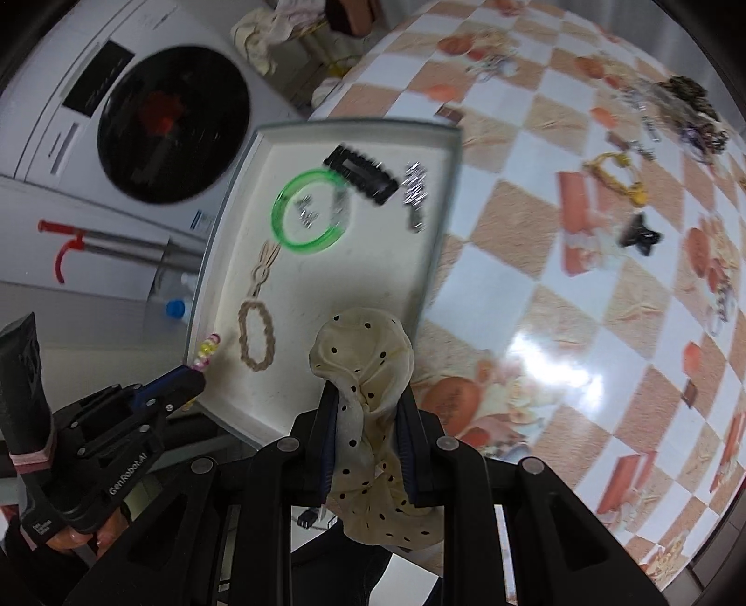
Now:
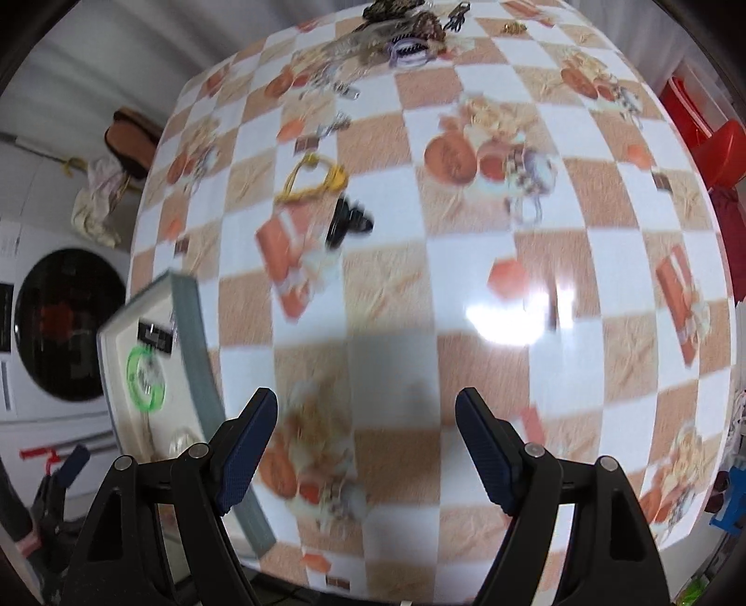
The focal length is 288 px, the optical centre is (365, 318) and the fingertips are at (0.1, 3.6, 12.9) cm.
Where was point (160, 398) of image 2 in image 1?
[328, 241]
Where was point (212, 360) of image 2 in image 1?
[448, 246]
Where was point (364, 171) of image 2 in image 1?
[654, 208]
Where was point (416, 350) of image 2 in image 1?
[634, 364]
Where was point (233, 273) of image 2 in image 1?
[519, 185]
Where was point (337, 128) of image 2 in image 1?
[642, 154]
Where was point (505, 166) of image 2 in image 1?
[717, 284]
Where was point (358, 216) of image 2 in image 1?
[652, 240]
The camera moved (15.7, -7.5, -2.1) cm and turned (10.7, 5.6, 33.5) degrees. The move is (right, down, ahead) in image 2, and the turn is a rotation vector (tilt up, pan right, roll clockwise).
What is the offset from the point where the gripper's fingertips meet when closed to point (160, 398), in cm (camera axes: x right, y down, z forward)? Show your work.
Same point in image 1: (328, 241)
Lens distortion: too large to triangulate
Depth by eye ≈ 24.7 cm
Right of the camera ≈ -22.5 cm
Down from the camera ≈ 8.8 cm
Offset = (right, down, depth) − fingertips = (-22.5, 8.8, 24.7) − (0.1, 3.6, 12.9) = (-22.6, 5.2, 11.8) cm
Would the fingertips close on that exact spot? no
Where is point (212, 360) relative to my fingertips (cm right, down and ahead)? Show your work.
Same point in image 1: (448, 246)
Lens distortion: too large to triangulate
Depth by eye ≈ 24.1 cm
Right of the camera ≈ -14.4 cm
Down from the camera ≈ 4.0 cm
Offset = (right, down, depth) − fingertips = (-14.4, 4.0, 24.1) − (0.1, 3.6, 12.9) = (-14.5, 0.4, 11.2) cm
Would the fingertips close on that exact spot? no
